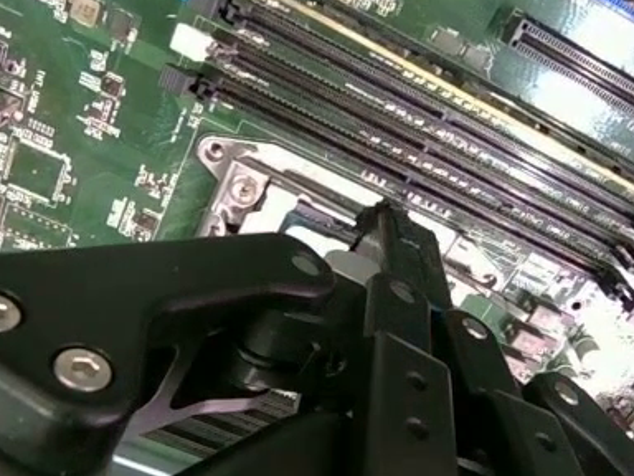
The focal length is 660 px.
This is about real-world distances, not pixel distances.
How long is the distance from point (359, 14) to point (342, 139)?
0.034m

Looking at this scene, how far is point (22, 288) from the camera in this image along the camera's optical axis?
81mm

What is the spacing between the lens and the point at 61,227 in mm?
208

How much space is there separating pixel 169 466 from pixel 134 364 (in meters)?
0.183

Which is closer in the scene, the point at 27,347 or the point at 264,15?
the point at 27,347

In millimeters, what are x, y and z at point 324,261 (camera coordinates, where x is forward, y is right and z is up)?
(120, 1, -4)

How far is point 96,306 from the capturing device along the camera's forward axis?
0.275ft

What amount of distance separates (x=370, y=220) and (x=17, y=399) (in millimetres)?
105

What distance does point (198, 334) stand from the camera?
10.0 centimetres

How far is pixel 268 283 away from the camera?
4.16 inches

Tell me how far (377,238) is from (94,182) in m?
0.098

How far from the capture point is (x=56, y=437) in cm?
6.9

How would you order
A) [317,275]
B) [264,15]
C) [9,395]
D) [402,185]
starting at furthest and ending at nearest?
[402,185] > [264,15] > [317,275] > [9,395]

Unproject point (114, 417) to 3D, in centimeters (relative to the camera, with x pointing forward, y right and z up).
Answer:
(7.1, -2.2, -2.0)

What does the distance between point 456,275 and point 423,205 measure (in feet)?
0.087

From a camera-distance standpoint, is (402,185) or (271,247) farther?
(402,185)

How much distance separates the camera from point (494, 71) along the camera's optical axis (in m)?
0.183

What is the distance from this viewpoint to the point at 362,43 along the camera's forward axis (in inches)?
6.98

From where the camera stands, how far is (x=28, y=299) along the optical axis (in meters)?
0.080

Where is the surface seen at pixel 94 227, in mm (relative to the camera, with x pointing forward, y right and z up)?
(208, -69, 3)

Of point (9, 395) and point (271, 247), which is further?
point (271, 247)

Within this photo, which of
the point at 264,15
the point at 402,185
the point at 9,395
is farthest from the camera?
the point at 402,185

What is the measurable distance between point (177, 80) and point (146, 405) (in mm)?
98
